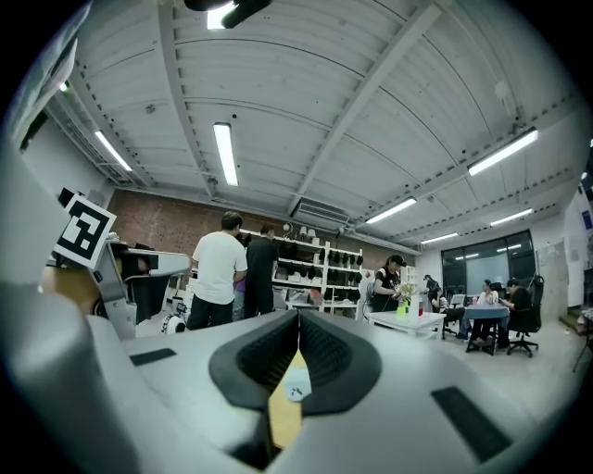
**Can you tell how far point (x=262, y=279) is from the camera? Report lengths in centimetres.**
Around 171.1 cm.

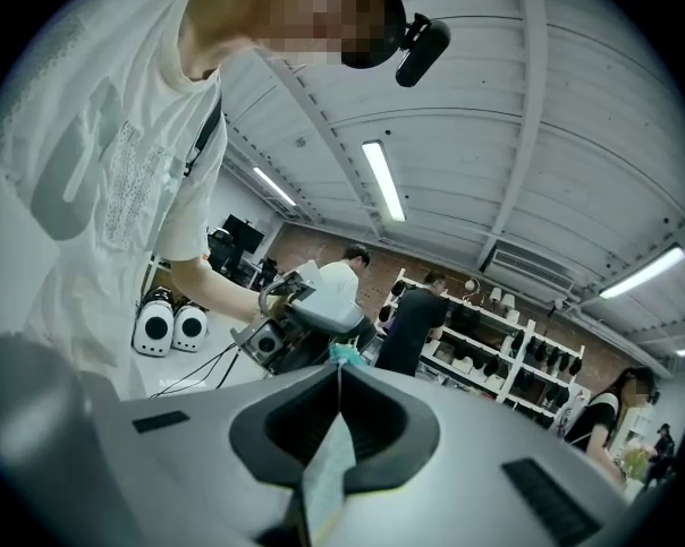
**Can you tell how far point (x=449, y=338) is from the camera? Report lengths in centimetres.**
Around 212.2 cm.

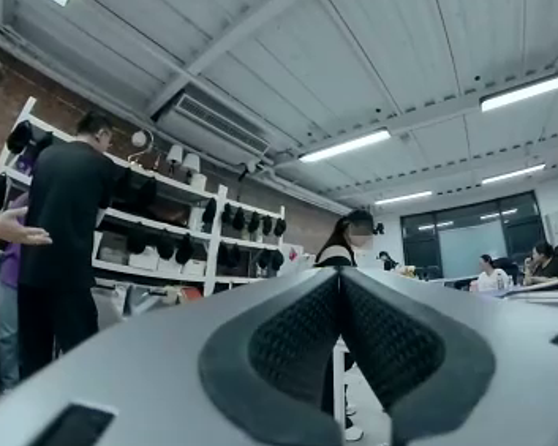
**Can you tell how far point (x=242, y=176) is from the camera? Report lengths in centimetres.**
Around 331.2 cm.

